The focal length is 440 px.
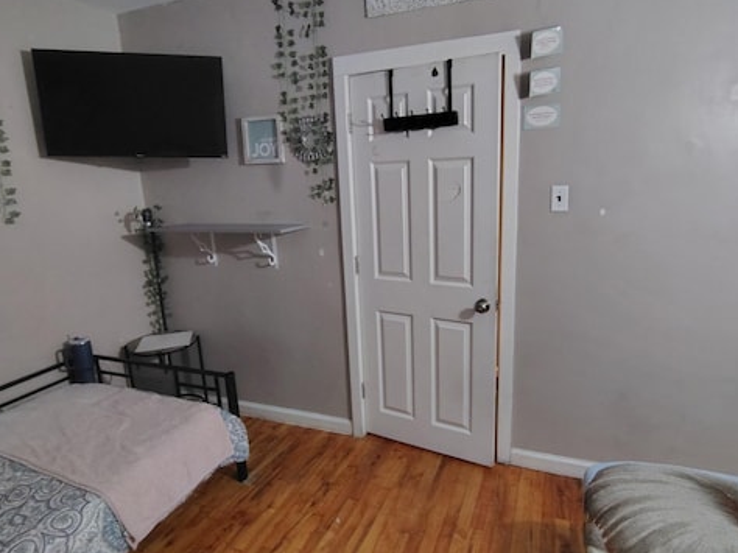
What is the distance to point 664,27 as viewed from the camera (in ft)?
5.68

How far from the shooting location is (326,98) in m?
2.34

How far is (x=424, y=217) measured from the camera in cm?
225

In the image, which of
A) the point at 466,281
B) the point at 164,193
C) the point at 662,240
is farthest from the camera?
the point at 164,193

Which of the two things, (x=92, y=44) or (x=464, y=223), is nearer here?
(x=464, y=223)

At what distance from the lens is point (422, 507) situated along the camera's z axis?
207 cm

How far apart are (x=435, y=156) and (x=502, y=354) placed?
1.05 metres

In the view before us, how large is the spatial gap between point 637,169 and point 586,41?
0.58 m

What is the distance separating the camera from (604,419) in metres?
2.10

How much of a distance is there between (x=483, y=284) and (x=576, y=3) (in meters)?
1.26

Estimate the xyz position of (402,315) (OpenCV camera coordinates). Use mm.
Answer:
(186, 215, 2432)

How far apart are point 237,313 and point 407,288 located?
3.82ft

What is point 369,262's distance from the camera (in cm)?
245

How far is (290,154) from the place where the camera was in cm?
248

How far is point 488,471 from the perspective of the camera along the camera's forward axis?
7.57ft

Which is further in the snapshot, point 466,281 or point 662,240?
point 466,281

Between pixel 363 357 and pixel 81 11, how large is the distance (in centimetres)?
255

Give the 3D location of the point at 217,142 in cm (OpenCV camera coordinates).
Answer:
(-85, -75, 249)

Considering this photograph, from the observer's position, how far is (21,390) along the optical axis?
2.34 m

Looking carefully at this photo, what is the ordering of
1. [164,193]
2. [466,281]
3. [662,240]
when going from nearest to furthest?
[662,240] < [466,281] < [164,193]

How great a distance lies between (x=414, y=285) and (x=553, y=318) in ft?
2.31

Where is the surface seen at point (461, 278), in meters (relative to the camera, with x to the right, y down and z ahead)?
(0.47, 0.01, 2.23)
